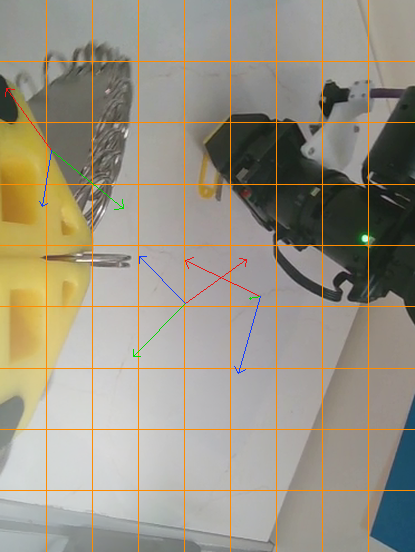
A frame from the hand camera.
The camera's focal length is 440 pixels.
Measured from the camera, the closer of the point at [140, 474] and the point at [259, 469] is the point at [140, 474].
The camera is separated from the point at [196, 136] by 16.1 inches.
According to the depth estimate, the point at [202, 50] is 15.5 inches from the camera.
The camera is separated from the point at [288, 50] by 19.3 inches.
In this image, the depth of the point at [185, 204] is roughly 16.3 inches.
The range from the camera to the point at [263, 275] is 20.9 inches.
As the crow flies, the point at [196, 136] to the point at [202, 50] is 3.1 inches.
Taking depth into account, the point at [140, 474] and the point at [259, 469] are 9.1 inches apart.
